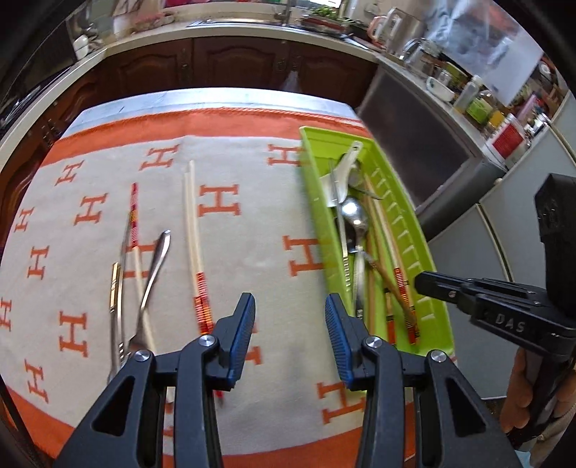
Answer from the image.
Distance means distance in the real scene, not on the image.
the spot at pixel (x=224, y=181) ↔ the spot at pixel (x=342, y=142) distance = 6.7 inches.
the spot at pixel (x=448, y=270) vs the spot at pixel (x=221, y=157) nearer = The spot at pixel (x=221, y=157).
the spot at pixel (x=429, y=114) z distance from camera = 19.6 inches.
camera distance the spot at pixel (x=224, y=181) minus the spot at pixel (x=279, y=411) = 3.9 inches.
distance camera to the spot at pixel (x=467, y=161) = 16.2 inches.
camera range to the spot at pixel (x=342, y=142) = 11.1 inches.
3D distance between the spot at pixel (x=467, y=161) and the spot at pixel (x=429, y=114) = 8.2 inches.
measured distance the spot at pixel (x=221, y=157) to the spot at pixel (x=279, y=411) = 11.4 inches.
